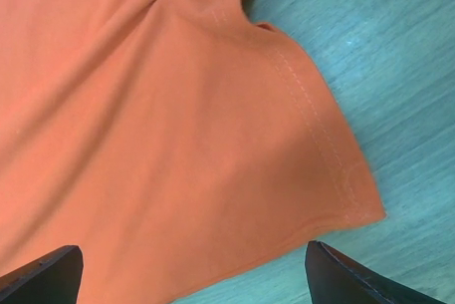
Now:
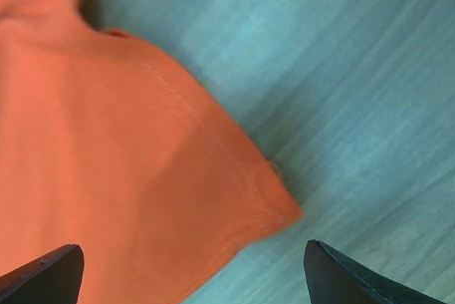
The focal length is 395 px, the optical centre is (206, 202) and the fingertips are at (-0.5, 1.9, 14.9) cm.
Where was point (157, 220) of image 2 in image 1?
[253, 191]
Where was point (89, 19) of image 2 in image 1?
[245, 10]
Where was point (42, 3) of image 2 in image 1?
out of view
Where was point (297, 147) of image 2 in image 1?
[400, 166]
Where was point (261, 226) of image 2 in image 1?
[346, 217]
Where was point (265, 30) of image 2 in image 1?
[401, 57]
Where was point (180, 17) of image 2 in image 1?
[328, 29]
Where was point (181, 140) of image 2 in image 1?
[296, 130]
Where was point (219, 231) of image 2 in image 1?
[306, 214]
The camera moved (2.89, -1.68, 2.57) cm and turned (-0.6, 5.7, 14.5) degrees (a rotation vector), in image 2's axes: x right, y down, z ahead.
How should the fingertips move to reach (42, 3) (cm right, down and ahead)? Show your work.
Same point in image 1: out of view, so can't triangulate
Depth ~ 17.6 cm
Right of the camera ~ -7.4 cm
Down from the camera ~ -9.0 cm
From the fingertips = (right, down, depth) - fingertips = (-7.4, -9.0, 17.6) - (-0.5, 1.9, 14.9) = (-6.9, -10.9, 2.7) cm
Between the fingers? no
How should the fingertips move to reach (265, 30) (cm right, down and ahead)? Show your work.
Same point in image 1: (401, 57)
Lens distortion: small
With the camera's turn undone = (401, 57) rotated by (0.6, -5.7, -14.5) degrees = (315, 20)
Shift in x = 315 - 265 = 50 px
Pixels from centre = 315 - 206 = 109 px
Depth = (focal length * move right - pixels from centre * move ahead) / shift = (395 * 2.89 - 109 * 2.57) / 50 = (1141.55 - 280.13) / 50 = 861.42 / 50 = 17.2 cm
Right of the camera = (x - centre x) * depth / focal length = (265 - 206) * 17.2 / 395 = 2.6 cm
Down from the camera = (y - centre y) * depth / focal length = (30 - 202) * 17.2 / 395 = -7.5 cm
From the fingertips = (right, down, depth) - fingertips = (2.6, -7.5, 17.2) - (-0.5, 1.9, 14.9) = (3.1, -9.4, 2.3) cm
Between the fingers? no
